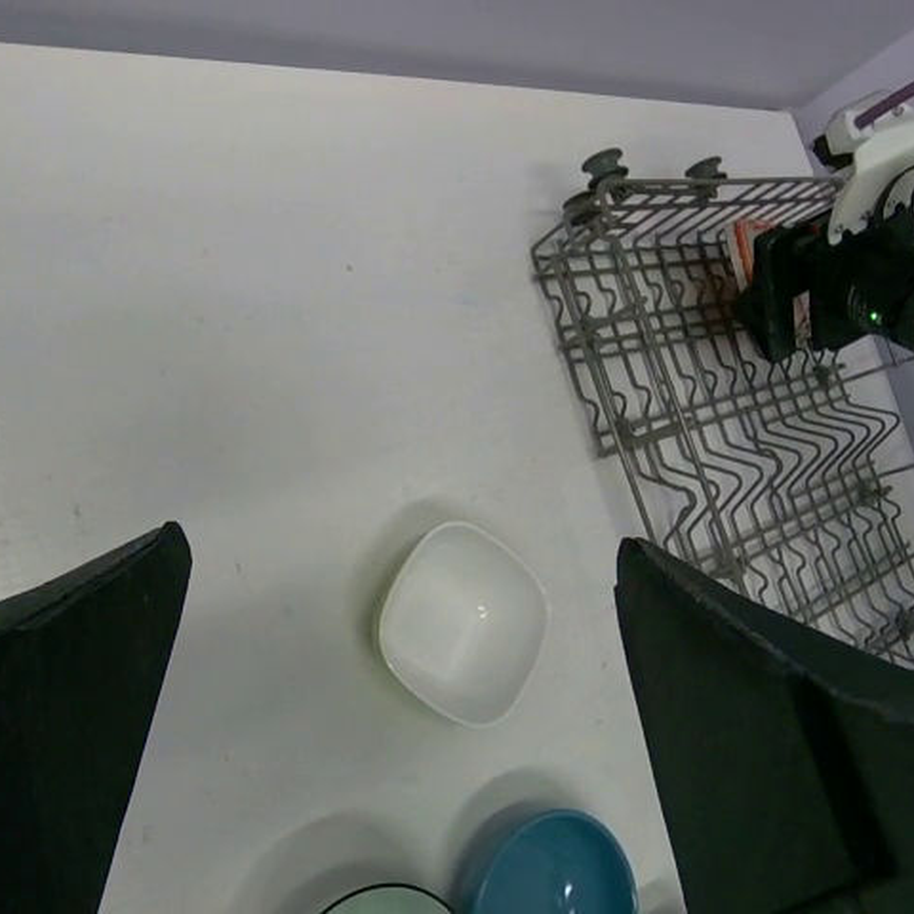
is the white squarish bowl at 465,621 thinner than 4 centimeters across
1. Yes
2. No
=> 2
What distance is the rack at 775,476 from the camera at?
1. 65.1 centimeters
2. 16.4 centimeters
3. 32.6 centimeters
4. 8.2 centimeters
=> 1
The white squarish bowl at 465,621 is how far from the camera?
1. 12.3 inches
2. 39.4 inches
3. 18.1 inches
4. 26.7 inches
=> 3
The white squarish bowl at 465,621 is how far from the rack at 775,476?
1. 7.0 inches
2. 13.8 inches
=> 2
